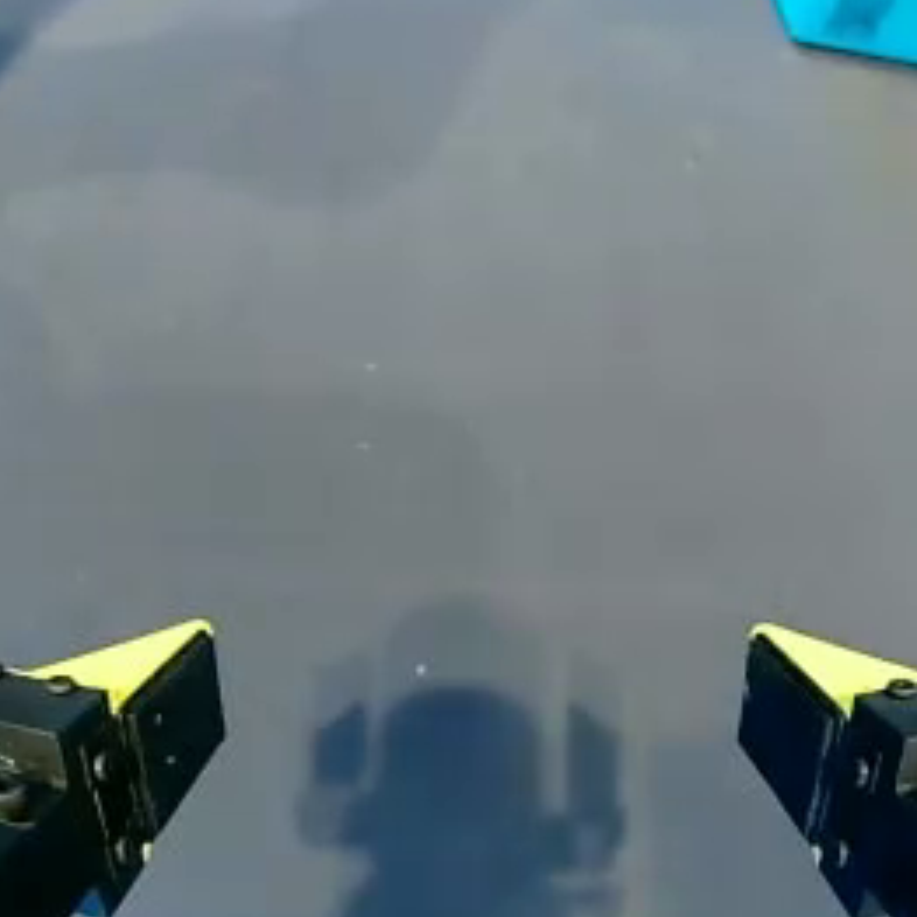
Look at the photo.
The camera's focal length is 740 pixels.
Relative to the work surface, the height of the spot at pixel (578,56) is 0.0 cm.
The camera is 32.3 cm above the work surface.
